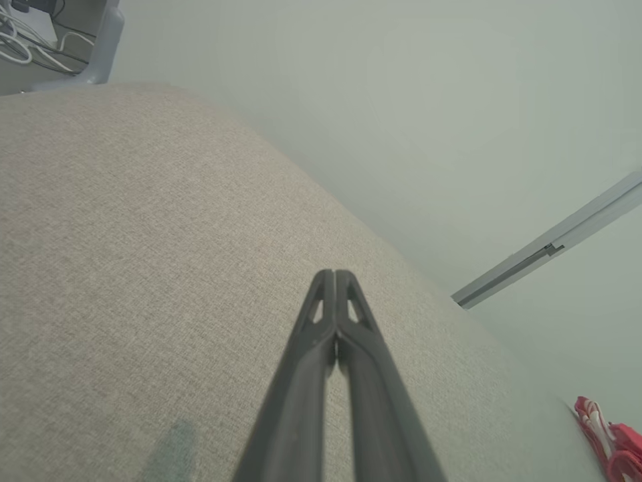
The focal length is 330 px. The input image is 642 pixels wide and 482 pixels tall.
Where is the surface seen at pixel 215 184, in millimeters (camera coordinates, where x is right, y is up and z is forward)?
(-94, 50, 301)

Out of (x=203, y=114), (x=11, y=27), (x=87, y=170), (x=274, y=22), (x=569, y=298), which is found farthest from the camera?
(x=11, y=27)

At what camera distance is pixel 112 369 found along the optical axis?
158mm

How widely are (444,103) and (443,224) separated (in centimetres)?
24.8

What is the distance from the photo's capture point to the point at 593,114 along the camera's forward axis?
546mm

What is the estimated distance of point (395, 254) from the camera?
1.431ft

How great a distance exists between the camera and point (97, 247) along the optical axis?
19.7 centimetres

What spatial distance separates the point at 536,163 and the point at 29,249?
28.77 inches

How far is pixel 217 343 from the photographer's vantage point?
0.643 feet

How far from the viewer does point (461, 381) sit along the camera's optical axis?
12.51 inches

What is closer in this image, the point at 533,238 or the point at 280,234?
the point at 280,234

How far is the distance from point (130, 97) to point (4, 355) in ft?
0.894

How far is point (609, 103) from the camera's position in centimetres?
53.1

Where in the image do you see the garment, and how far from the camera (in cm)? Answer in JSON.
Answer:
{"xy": [623, 444], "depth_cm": 40.4}

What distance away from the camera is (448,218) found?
0.702 m

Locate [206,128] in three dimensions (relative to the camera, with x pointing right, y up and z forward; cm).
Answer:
(-12.3, 12.2, 36.8)

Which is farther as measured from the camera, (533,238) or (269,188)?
(533,238)

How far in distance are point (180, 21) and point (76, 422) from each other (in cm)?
75.2
